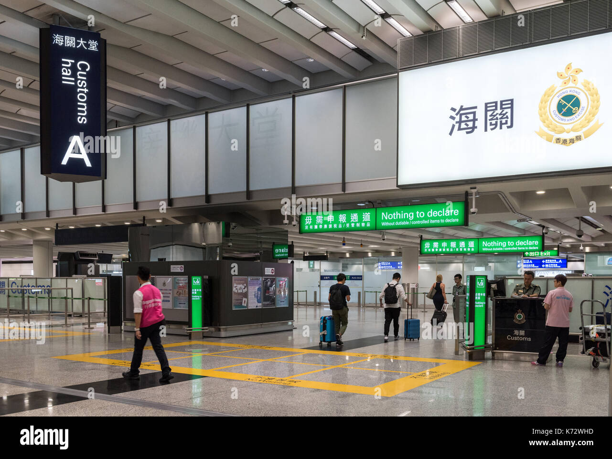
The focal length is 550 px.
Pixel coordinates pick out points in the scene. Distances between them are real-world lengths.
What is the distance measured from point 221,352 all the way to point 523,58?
9.05 metres

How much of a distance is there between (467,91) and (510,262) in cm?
2684

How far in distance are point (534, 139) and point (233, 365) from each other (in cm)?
758

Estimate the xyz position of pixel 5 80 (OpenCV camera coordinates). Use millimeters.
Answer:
(-7482, -3693, 13721)

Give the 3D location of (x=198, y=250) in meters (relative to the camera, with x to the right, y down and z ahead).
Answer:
(-3.24, 0.65, 16.55)

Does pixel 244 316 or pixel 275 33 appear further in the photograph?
pixel 244 316

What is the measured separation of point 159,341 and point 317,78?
855 centimetres

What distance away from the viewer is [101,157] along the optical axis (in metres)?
10.9

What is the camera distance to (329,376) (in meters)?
9.05

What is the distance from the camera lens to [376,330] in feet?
59.8

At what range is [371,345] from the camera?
13.8 metres

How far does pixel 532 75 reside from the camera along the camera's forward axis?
1142 cm

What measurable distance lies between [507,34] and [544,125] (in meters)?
2.06

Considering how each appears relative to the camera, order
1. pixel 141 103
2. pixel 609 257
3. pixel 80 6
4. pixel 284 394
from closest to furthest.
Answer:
pixel 284 394, pixel 80 6, pixel 141 103, pixel 609 257

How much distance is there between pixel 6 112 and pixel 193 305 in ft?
26.3

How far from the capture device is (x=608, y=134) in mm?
10703

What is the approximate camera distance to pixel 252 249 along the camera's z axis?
56.1ft

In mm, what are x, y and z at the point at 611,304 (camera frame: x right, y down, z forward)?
(2477, 612, 4466)

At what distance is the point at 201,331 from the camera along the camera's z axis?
51.3 feet

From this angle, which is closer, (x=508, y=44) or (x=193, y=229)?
(x=508, y=44)

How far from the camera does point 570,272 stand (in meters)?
41.9

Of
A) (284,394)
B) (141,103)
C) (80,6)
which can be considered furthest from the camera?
(141,103)

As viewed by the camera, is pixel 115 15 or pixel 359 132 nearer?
pixel 115 15
